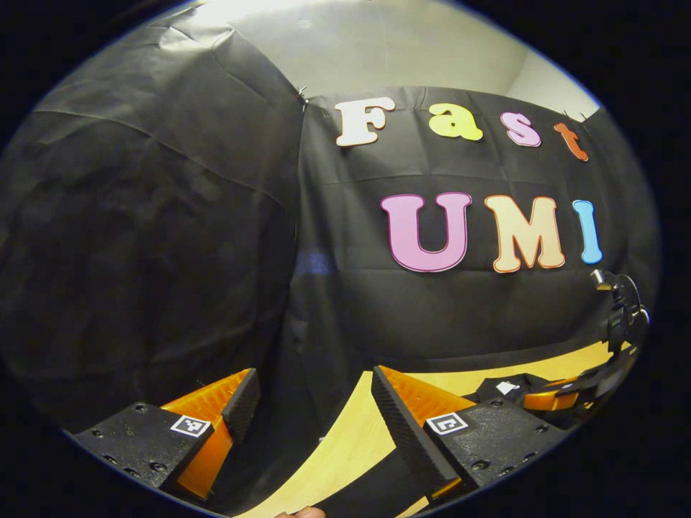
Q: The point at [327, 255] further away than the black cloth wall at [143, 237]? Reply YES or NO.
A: YES
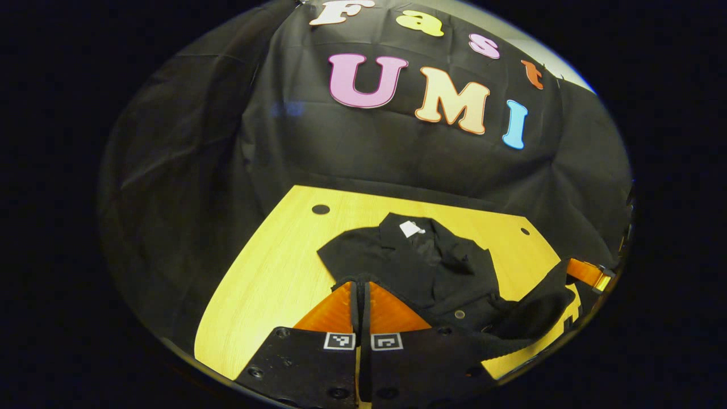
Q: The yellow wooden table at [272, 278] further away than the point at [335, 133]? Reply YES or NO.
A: NO
